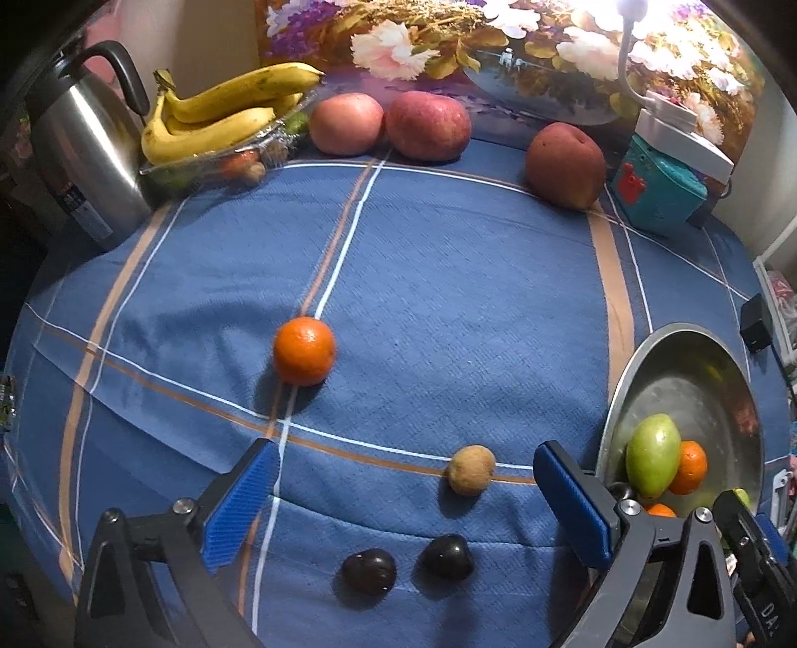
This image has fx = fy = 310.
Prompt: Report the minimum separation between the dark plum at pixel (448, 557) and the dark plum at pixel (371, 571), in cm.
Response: 1.3

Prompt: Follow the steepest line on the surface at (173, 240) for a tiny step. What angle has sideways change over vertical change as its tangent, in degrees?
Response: 90

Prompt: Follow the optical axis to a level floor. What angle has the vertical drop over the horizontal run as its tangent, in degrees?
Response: 64

